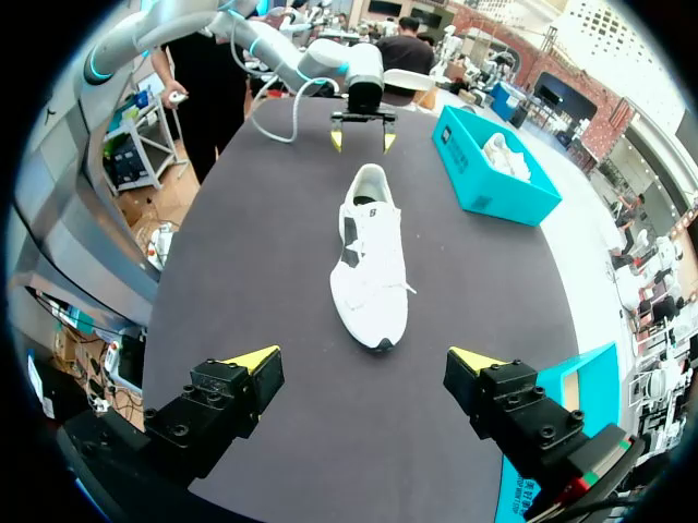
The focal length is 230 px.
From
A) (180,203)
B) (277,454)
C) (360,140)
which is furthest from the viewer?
(180,203)

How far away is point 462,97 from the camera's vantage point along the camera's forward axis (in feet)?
11.675

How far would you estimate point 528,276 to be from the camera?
1.517ft

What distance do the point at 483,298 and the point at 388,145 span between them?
0.352 meters

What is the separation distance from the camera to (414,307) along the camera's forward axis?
1.235 feet

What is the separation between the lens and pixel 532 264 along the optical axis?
486mm

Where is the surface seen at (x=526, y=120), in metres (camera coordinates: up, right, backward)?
(3.935, 4.293, -4.025)

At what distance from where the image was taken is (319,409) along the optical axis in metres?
0.276

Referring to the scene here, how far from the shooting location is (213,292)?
325 mm

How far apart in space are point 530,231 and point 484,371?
670 millimetres

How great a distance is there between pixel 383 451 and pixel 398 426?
1.85 inches

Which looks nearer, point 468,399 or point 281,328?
point 468,399

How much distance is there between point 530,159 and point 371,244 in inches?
26.04

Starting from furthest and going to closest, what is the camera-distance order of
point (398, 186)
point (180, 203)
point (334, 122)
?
point (180, 203) → point (398, 186) → point (334, 122)

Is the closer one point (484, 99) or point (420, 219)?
point (420, 219)

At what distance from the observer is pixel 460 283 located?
416 millimetres

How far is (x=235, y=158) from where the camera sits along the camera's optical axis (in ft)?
1.600

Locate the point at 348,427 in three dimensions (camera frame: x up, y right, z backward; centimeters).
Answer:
(-22.8, -2.4, -26.9)

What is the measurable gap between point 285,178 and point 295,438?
0.507 meters

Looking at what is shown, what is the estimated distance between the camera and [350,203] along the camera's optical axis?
0.346 m

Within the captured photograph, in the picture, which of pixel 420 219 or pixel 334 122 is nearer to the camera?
pixel 334 122

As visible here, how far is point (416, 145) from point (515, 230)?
39.2 cm

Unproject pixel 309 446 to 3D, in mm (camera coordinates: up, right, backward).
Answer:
(-253, -79, -245)
